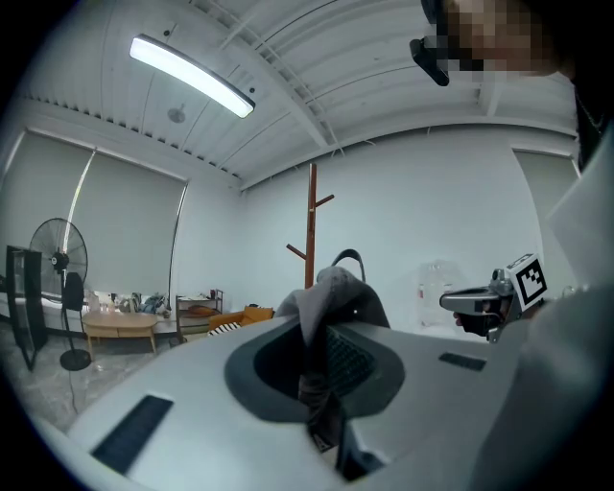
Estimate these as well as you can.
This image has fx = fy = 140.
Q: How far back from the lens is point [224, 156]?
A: 1867 mm
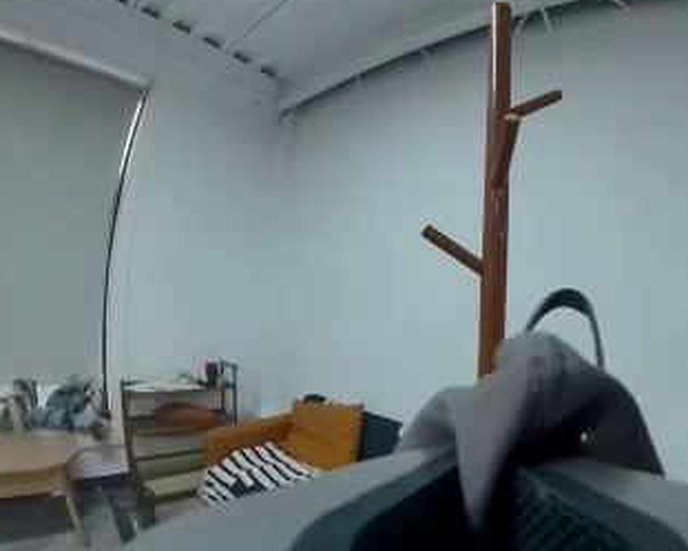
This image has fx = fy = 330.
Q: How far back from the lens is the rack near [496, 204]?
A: 365 mm
